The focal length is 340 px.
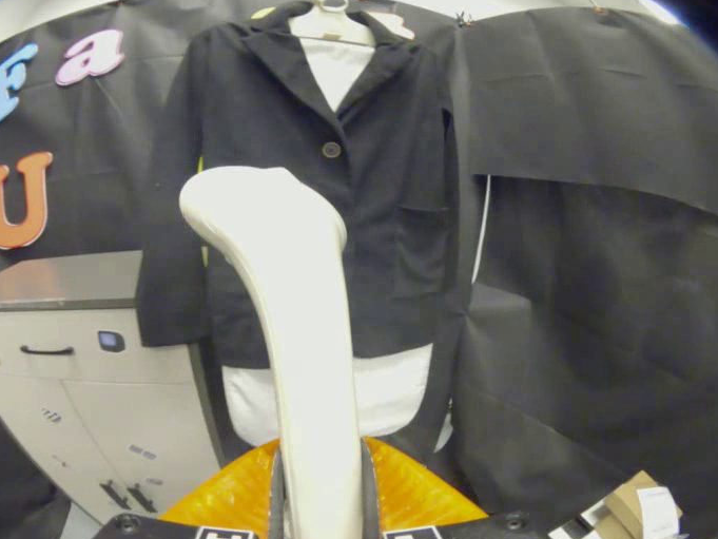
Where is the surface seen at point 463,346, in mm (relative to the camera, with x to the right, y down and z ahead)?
(348, 281, 1057)

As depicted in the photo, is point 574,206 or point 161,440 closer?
point 161,440

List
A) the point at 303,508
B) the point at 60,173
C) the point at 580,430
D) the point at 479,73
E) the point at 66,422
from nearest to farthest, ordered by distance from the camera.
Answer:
the point at 303,508 < the point at 66,422 < the point at 60,173 < the point at 580,430 < the point at 479,73

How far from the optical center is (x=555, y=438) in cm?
74.5

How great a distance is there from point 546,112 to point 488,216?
1.249 feet

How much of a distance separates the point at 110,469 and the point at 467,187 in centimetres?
114.8

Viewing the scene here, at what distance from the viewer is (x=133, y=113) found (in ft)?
1.957

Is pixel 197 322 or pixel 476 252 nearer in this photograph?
pixel 197 322

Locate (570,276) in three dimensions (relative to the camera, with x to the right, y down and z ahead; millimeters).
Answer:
(517, 5, 710)

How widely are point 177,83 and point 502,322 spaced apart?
3.297 feet

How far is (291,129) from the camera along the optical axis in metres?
0.345

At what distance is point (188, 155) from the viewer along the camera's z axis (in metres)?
0.323

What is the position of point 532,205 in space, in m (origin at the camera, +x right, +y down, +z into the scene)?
(0.424, -0.188, 0.737)

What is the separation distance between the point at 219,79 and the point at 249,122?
75 millimetres

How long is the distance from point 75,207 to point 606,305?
1.281 metres

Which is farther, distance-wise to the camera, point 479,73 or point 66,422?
point 479,73

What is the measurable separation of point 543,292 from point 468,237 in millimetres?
281

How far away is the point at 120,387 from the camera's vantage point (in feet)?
1.161

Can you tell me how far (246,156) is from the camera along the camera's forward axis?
1.106ft

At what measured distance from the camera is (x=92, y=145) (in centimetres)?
57.6

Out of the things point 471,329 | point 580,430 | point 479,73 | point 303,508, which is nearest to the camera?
point 303,508

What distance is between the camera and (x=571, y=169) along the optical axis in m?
0.613

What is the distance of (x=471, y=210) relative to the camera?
3.033 feet
